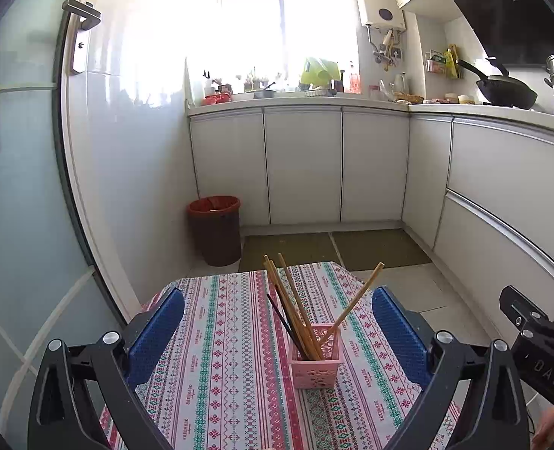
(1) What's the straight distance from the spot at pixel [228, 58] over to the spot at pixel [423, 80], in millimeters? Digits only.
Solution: 1451
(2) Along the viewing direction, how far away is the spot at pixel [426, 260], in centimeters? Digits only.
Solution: 104.9
